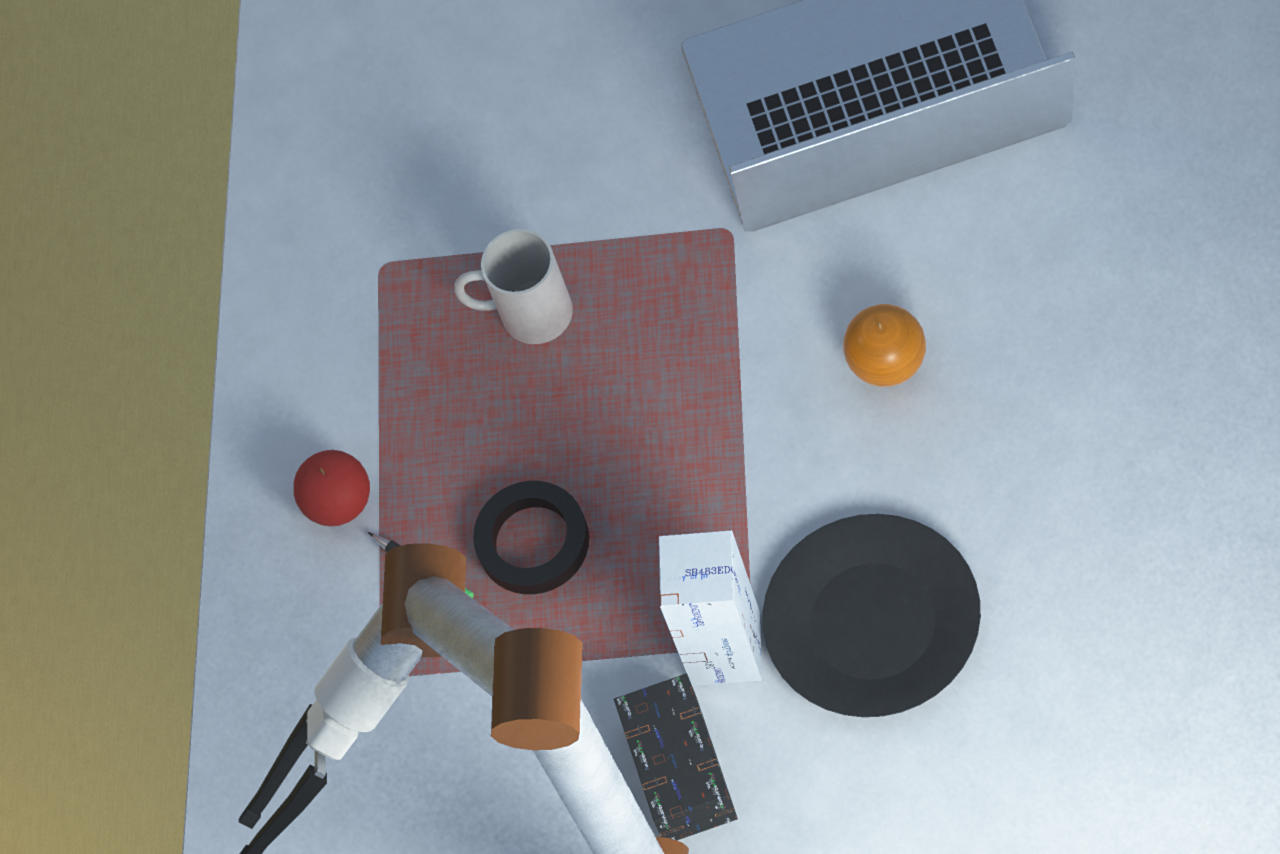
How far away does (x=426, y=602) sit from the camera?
3.373 meters

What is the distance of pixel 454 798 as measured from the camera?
12.795 feet

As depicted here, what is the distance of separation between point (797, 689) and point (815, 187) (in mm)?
521

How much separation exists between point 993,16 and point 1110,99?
0.155 m

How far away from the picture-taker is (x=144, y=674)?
495.9cm

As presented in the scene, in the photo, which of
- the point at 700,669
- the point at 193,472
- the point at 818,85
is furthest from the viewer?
the point at 193,472

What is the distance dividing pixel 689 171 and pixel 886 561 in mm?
494

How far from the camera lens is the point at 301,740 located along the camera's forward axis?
3.553m

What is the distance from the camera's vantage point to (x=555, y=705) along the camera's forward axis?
10.346 ft

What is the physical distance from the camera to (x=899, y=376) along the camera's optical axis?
3967mm

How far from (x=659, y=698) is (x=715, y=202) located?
1.895 ft

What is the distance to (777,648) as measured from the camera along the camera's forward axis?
153.29 inches

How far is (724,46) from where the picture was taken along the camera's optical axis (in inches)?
165.15

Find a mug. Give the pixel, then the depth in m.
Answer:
[522,286], 4.121 m

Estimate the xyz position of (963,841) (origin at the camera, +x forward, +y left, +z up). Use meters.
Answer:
(3.801, -0.307, -0.394)

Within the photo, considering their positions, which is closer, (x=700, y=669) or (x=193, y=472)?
(x=700, y=669)

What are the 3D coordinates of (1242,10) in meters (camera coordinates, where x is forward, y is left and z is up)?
(4.130, -0.622, 0.430)

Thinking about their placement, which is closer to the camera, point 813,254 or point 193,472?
point 813,254
